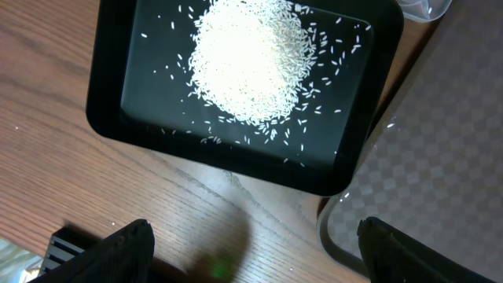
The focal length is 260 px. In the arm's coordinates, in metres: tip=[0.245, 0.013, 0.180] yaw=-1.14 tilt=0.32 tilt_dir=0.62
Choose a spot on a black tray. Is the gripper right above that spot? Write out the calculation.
Black tray: at (137, 111)
Spot straight below the gripper: (263, 147)
Error right in the image ≈ -0.143 m
Error up in the image ≈ 0.038 m
Image right, in the arm's axes = (cos(yaw), sin(yaw)) = (cos(-1.14), sin(-1.14)) = (0.418, -0.909)
Image up, in the arm's axes = (-sin(yaw), cos(yaw)) = (0.909, 0.418)
Move = error right * image right + error up * image up = -0.143 * (0.418, -0.909) + 0.038 * (0.909, 0.418) = (-0.025, 0.146) m
New position = tip + move = (0.245, 0.013) + (-0.025, 0.146) = (0.220, 0.159) m
Length of the move = sqrt((-0.025)^2 + 0.146^2) = 0.148 m
Lined up (within 0.02 m)? 0.148 >= 0.02, so no
